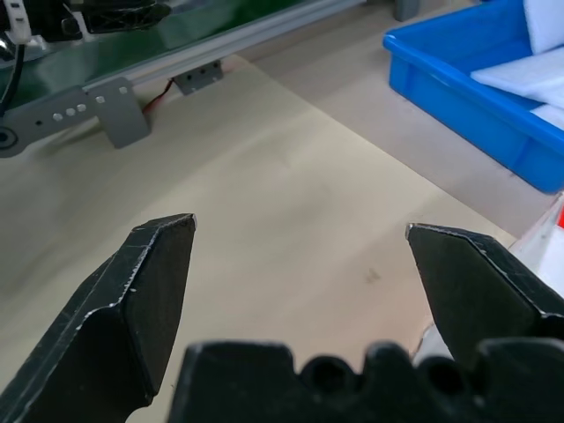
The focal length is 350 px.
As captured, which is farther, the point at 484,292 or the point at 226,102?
the point at 226,102

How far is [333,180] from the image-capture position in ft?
1.072

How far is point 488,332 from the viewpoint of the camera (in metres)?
0.069

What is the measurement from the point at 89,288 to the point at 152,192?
0.285 m

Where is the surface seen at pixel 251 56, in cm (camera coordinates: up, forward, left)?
(22.3, 50.3, 3.9)

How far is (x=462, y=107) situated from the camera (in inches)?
13.38

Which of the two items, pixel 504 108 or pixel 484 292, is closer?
pixel 484 292

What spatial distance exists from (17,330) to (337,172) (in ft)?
0.939

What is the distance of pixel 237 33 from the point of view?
1.329ft

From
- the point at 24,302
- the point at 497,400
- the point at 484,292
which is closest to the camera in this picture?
the point at 497,400

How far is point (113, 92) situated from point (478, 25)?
44.4cm

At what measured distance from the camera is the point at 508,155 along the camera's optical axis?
1.037ft

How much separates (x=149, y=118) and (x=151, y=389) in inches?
15.77

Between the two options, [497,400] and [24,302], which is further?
[24,302]

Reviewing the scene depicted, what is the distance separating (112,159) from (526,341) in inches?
15.39

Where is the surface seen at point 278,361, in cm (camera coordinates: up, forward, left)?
(-2.2, 5.0, 0.0)

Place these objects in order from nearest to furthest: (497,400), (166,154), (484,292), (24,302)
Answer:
1. (497,400)
2. (484,292)
3. (24,302)
4. (166,154)

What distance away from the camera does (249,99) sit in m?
0.431

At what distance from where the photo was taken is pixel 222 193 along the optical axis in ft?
1.066

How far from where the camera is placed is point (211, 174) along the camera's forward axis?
34.4 centimetres

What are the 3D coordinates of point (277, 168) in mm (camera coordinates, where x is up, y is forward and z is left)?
(41, 343, 1)

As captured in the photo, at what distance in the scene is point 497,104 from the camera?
29.8 cm

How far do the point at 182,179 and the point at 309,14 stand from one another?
286 millimetres
